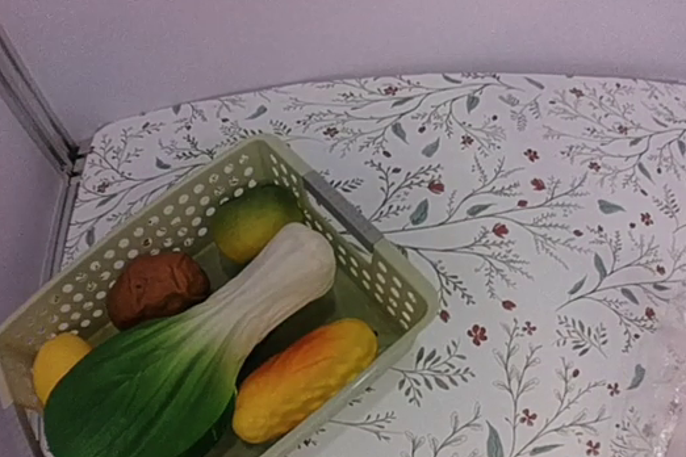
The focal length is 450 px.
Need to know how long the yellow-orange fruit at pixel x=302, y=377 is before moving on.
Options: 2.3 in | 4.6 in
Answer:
4.6 in
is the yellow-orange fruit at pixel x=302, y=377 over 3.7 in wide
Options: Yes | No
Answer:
No
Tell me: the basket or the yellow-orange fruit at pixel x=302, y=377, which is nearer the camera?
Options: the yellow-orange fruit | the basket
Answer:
the yellow-orange fruit
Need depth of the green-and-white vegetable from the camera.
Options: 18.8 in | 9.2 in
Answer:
9.2 in
